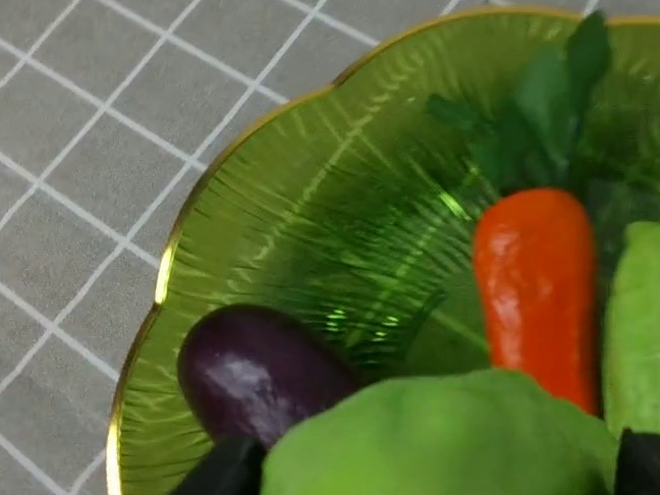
1. Please determine how far apart the spot at 460,488 and the spot at 276,475 are.
A. 2.4 inches
B. 4.0 inches
C. 1.5 inches
D. 0.9 inches
D
2. Determine whether the spot at 367,290 is located at a distance greater than 9 inches from the camera.
A. Yes
B. No
A
3. Distance of the spot at 541,56 from the lens?
A. 5.9 inches
B. 3.1 inches
C. 11.3 inches
C
4. what is distance of the spot at 319,63 to the camera
A. 14.4 inches
B. 3.0 inches
C. 6.6 inches
D. 31.5 inches
A
5. Between the spot at 460,488 and the spot at 455,249, which is nearer the lens?
A. the spot at 455,249
B. the spot at 460,488
B
6. How far from the spot at 525,468 is the spot at 541,56?
A. 8.5 inches
B. 3.4 inches
C. 5.4 inches
A
7. Is distance camera to the spot at 276,475 smaller than 2 inches?
A. No
B. Yes
A
8. How far away does the spot at 525,468 sit from the point where this was shot?
A. 3.8 inches
B. 7.9 inches
A
